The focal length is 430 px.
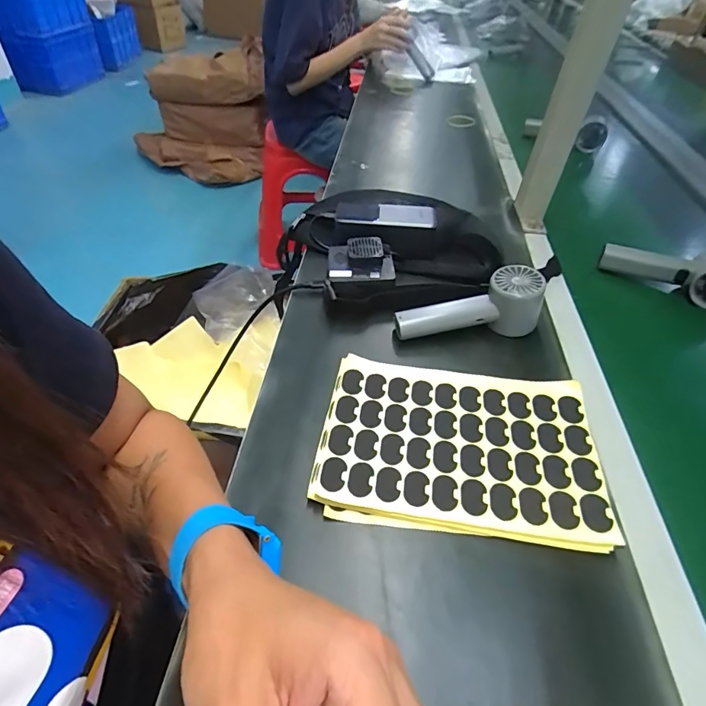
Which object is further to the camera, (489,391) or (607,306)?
(607,306)

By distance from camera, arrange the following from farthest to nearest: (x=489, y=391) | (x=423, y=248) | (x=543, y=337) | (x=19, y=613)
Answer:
1. (x=423, y=248)
2. (x=543, y=337)
3. (x=489, y=391)
4. (x=19, y=613)

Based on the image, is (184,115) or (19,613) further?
(184,115)

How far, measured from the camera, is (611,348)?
0.671 m

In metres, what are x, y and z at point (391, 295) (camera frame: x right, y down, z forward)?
(0.044, -0.066, 0.498)

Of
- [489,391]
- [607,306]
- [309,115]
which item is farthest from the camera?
[309,115]

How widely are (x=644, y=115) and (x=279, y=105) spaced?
1022mm

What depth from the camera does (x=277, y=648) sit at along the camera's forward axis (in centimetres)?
14.4

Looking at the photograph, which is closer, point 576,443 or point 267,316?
point 576,443

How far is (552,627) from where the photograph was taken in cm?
27.3

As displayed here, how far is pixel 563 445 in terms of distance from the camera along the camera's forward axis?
36.4 cm

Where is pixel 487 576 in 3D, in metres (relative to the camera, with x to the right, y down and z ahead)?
(0.093, 0.154, 0.300)

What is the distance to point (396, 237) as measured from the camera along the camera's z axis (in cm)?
55.8

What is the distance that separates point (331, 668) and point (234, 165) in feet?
8.312

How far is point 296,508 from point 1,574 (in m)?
0.197

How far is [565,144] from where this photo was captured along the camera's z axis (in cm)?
64.4

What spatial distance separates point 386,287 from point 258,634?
400 mm

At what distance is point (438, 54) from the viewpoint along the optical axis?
4.343 ft

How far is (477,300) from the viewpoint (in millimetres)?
473

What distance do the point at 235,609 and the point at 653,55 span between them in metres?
2.552

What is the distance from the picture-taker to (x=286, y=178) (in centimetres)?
161.6

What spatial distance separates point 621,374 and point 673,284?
0.586 ft

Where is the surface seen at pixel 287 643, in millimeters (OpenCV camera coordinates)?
(-22, 97, 144)
